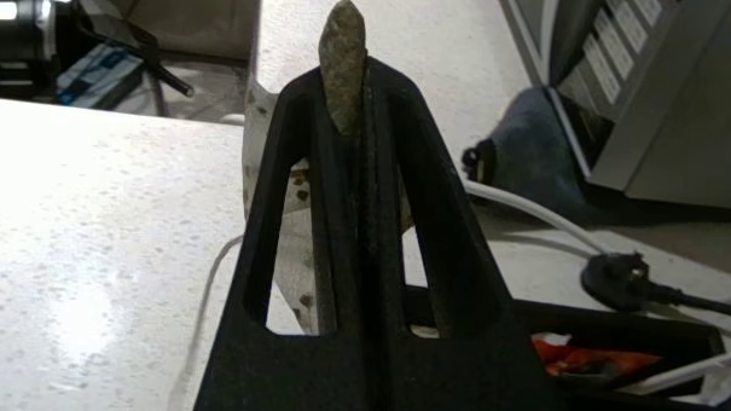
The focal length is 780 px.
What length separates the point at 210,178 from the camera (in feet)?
1.671

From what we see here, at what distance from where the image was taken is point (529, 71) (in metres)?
0.662

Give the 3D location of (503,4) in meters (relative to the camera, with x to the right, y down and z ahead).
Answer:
(0.127, -0.189, 0.735)

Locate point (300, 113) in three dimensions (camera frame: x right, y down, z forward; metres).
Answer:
(-0.010, -0.014, 0.114)

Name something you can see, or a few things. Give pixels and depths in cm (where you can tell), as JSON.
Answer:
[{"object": "tea bag", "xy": [341, 42]}, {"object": "plug", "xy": [621, 278], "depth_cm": 48.8}, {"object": "black organizer box", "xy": [631, 359], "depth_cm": 35.8}]

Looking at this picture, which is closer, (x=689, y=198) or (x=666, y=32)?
(x=666, y=32)

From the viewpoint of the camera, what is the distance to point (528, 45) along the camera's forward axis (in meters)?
0.647

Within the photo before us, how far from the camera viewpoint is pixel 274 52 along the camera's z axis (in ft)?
2.039

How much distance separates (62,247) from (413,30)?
1.199 ft

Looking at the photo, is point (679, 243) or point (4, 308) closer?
point (4, 308)

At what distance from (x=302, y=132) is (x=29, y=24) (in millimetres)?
1279

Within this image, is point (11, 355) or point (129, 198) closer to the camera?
point (11, 355)

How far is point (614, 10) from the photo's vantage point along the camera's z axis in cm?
50.7

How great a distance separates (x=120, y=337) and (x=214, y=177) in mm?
135

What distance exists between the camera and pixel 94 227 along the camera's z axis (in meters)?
0.463

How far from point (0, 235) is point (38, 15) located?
0.915 metres

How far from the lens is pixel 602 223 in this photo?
1.777 feet

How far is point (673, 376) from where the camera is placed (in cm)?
36.2
